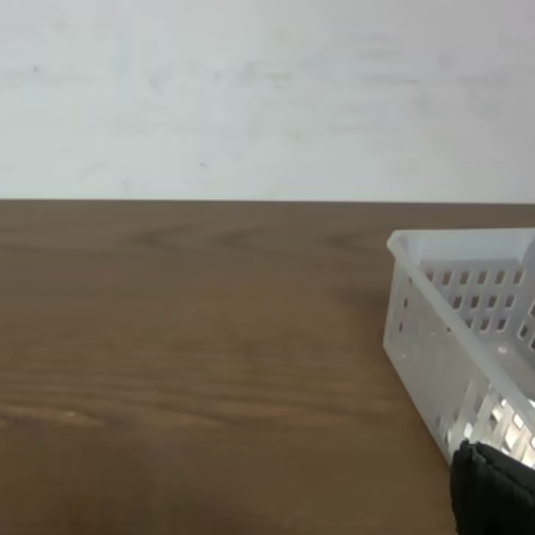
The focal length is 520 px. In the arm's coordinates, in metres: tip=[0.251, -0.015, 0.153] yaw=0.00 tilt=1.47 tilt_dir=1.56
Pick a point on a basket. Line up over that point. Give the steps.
Basket: at (524, 324)
Where the gripper would land: below the image
Gap right in the image ≈ 0.240 m
Gap up in the image ≈ 0.243 m
Image right, in the arm's axes = (cos(yaw), sin(yaw)) = (cos(0.00), sin(0.00)) = (1.000, 0.000)
Image up, in the arm's axes = (-sin(yaw), cos(yaw)) = (0.000, 1.000)
Move = gap right × image right + gap up × image up = 0.240 × (1.000, 0.000) + 0.243 × (0.000, 1.000) = (0.240, 0.243) m
Target = tip + move = (0.251, -0.015) + (0.240, 0.243) = (0.491, 0.228) m
Length of the move = √(0.240² + 0.243²) = 0.342 m
Lined up before moving (within 0.02 m)? 0.342 ≥ 0.02, so no
